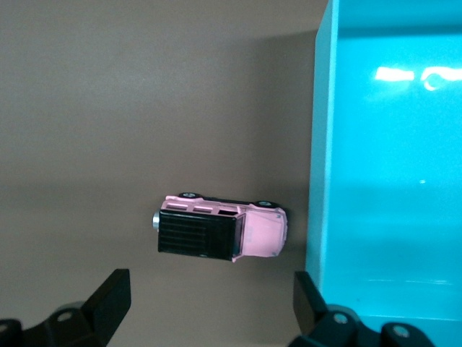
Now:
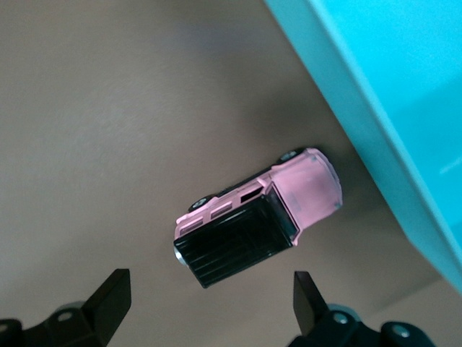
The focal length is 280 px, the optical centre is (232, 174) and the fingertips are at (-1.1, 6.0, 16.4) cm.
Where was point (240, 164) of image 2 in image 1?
[231, 188]
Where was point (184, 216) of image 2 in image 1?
[173, 197]
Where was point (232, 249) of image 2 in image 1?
[193, 238]
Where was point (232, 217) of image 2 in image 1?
[207, 219]
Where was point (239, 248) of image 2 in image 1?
[198, 241]
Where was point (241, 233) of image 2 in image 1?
[206, 233]
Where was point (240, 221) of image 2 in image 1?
[210, 224]
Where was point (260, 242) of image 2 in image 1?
[213, 245]
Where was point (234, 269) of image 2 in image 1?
[185, 251]
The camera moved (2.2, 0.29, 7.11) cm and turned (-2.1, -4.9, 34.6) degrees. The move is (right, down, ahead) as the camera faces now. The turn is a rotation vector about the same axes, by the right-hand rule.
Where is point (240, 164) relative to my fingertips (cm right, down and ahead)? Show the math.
Match in image 1: (231, 188)
Lens distortion: small
Without the rotation = (231, 188) rotated by (2.1, 4.9, -34.6) degrees = (259, 169)
Shift in x = 259 - 240 = 19 px
Pixels from centre = 259 - 232 = 27 px
Depth = (focal length * move right - pixels from centre * move ahead) / shift = (280 * 2.2 - 27 * 7.11) / 19 = (616 - 191.97) / 19 = 424.03 / 19 = 22.3 cm
Right of the camera = (x - centre x) * depth / focal length = (240 - 232) * 22.3 / 280 = 0.6 cm
Down from the camera = (y - centre y) * depth / focal length = (164 - 174) * 22.3 / 280 = -0.8 cm
Offset = (right, down, depth) - fingertips = (0.6, -0.8, 22.3) - (-1.1, 6.0, 16.4) = (1.7, -6.8, 5.9) cm
Would closing now pinch that exact spot? no
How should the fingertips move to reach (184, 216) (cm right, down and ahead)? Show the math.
Match in image 1: (173, 197)
Lens distortion: small
Without the rotation = (173, 197) rotated by (2.1, 4.9, -34.6) degrees = (216, 209)
Shift in x = 216 - 184 = 32 px
Pixels from centre = 216 - 232 = -16 px
Depth = (focal length * move right - pixels from centre * move ahead) / shift = (280 * 2.2 - (-16) * 7.11) / 32 = (616 - (-113.76)) / 32 = 729.76 / 32 = 22.8 cm
Right of the camera = (x - centre x) * depth / focal length = (184 - 232) * 22.8 / 280 = -3.9 cm
Down from the camera = (y - centre y) * depth / focal length = (216 - 174) * 22.8 / 280 = 3.4 cm
Offset = (right, down, depth) - fingertips = (-3.9, 3.4, 22.8) - (-1.1, 6.0, 16.4) = (-2.8, -2.6, 6.4) cm
Would closing now pinch that exact spot? no
